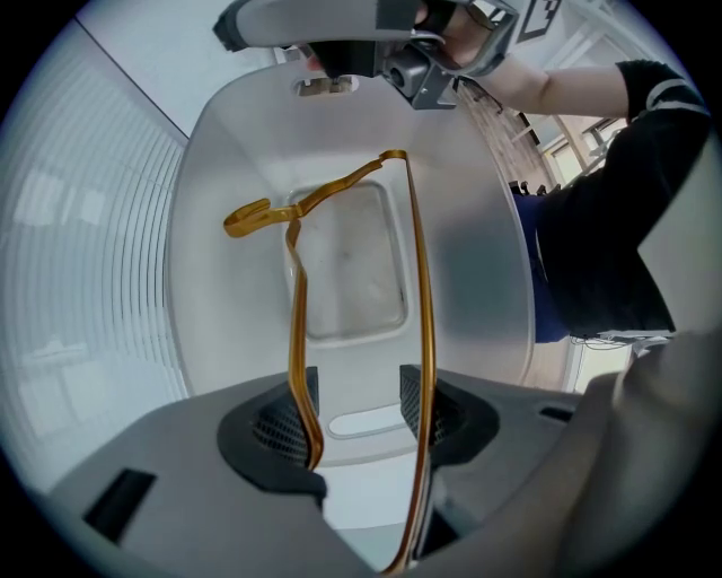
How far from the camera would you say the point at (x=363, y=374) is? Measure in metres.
0.341 m, roughly.
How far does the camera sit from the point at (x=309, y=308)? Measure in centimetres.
33.8 cm from the camera.
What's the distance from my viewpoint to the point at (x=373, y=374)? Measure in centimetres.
The depth is 34.3 cm.
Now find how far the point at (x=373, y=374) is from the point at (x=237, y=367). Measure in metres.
0.317 m or so.
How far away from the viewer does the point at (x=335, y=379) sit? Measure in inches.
I'd say 13.3 in.
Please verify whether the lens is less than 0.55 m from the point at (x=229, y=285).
Yes
